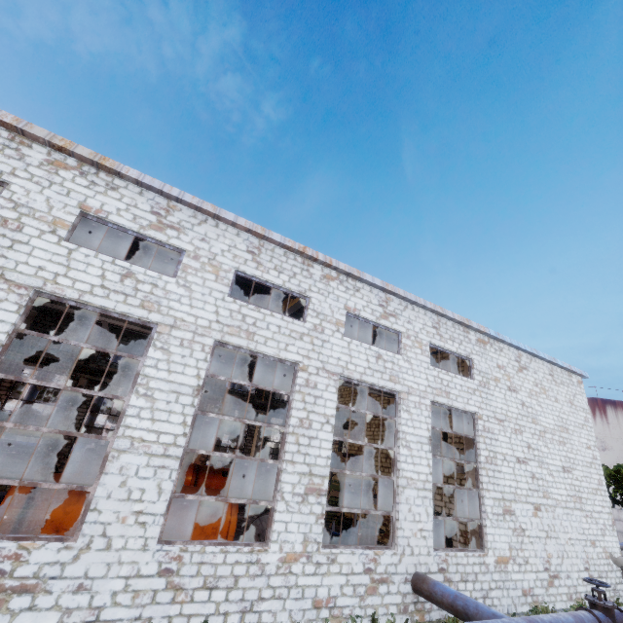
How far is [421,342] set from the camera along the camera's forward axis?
13648 millimetres

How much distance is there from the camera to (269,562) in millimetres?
8258

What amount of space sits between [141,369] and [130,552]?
413cm

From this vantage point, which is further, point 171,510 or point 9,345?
point 171,510

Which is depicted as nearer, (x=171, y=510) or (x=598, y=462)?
(x=171, y=510)

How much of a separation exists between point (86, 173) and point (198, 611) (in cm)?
1185

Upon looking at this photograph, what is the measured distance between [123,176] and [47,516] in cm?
990

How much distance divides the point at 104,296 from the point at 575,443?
2305 centimetres

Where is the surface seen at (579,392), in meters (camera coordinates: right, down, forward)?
(16.28, 4.93, 18.91)

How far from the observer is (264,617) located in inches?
308

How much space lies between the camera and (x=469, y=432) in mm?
14422

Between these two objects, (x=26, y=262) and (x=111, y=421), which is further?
(x=111, y=421)

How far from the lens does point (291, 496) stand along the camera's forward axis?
905cm

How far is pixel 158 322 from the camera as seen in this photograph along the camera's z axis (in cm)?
878

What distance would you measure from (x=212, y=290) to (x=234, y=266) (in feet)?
3.88

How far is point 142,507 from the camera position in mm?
7363

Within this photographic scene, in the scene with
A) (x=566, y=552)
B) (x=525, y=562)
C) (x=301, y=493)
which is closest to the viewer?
(x=301, y=493)

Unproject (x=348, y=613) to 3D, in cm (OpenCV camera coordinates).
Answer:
(106, 854, 880)

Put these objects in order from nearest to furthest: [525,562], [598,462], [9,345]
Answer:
1. [9,345]
2. [525,562]
3. [598,462]

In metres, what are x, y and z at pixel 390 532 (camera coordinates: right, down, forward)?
(2.66, 7.43, 10.45)

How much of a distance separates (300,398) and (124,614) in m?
6.21

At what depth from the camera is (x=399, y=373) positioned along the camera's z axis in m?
12.5

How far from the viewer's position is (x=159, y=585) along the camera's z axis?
7074mm
